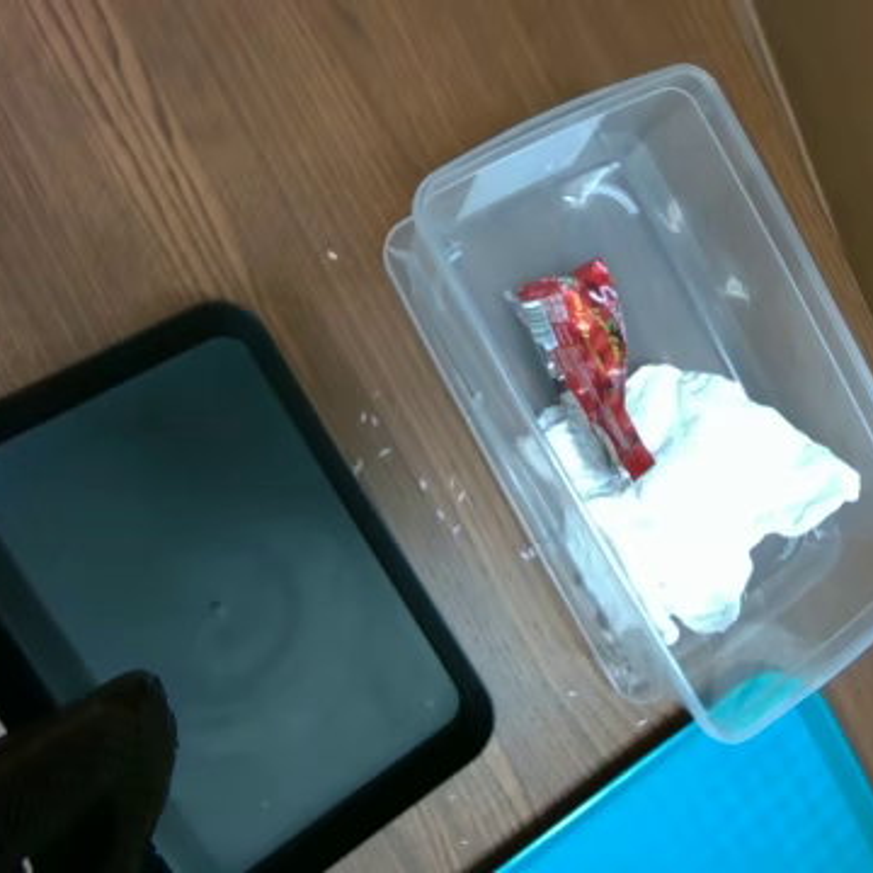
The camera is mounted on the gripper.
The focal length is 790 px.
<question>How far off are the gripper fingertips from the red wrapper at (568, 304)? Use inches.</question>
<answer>15 inches</answer>
